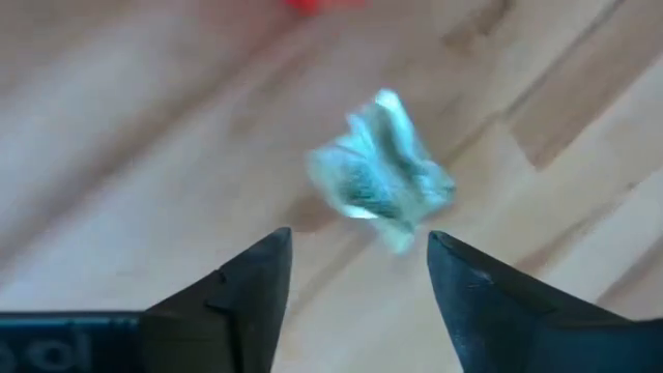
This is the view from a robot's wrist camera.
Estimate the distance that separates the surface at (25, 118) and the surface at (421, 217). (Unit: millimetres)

177 mm

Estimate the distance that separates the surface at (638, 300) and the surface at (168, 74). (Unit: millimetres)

302 mm

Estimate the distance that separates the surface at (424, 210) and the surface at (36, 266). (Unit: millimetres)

174 mm

